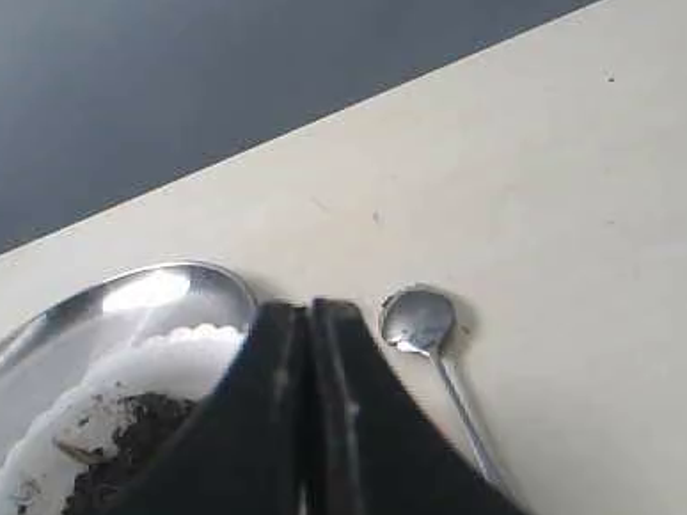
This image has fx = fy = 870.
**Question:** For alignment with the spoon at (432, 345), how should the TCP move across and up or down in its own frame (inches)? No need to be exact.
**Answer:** Right: 2 inches, down: 7 inches.

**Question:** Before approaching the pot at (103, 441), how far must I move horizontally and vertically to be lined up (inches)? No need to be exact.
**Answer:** Left: 3 inches, down: 7 inches.

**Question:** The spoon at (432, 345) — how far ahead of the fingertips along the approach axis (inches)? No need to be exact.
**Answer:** 10 inches.

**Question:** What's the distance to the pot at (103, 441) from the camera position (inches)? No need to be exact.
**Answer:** 15 inches.

